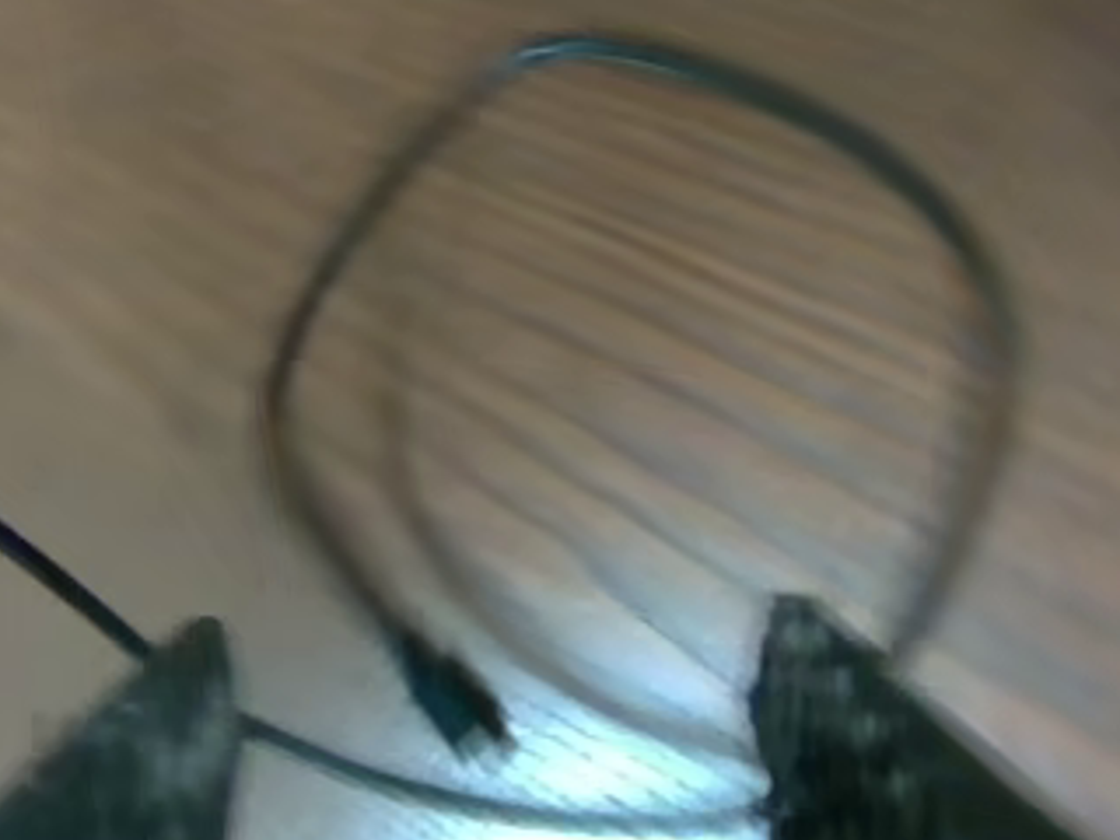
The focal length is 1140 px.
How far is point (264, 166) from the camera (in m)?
0.301
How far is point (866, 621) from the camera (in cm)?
22.8
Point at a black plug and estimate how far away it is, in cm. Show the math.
Position in the image: (453, 698)
Opposite edges: (406, 633), (488, 742)
Apparent size = √((488 − 406)² + (742 − 633)²) = 136 px
Physical size ≈ 3.1 cm
Distance from the camera = focal length × physical size / apparent size = 1140 × 3.1 / 136 = 26.0 cm
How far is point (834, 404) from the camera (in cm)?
23.4
